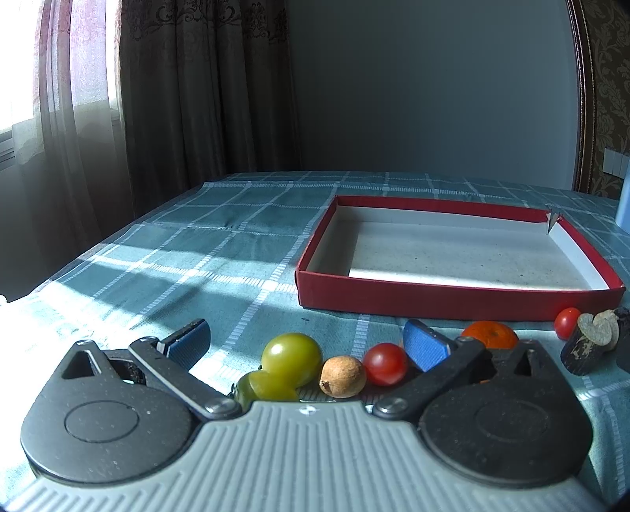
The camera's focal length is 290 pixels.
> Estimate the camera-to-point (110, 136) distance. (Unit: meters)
0.64
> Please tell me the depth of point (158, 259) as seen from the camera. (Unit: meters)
0.32
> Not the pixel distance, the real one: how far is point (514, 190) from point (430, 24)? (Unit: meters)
0.81
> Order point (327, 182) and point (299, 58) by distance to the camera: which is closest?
point (327, 182)
